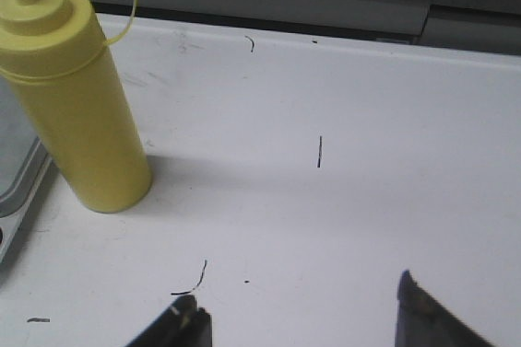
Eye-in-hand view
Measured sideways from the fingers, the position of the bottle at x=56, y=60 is 0.132 metres to the left.
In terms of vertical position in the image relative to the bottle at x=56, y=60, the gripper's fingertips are further down.
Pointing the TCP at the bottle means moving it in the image up.
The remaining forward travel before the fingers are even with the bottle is 0.160 metres.
